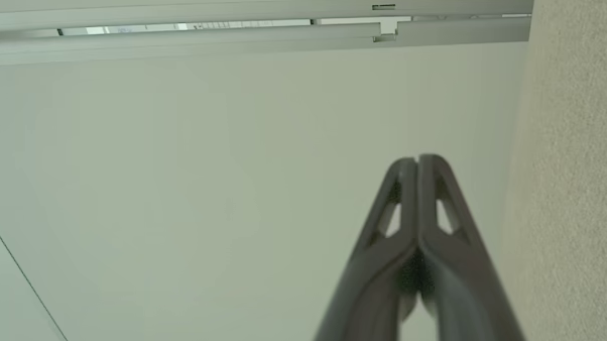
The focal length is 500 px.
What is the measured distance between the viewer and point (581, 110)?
27.9cm

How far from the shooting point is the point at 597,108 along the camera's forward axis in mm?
254

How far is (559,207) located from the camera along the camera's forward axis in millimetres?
329

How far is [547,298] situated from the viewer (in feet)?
1.199

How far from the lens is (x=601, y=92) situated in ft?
0.821

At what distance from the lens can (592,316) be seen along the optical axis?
282mm

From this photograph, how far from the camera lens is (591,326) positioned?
28.3 centimetres
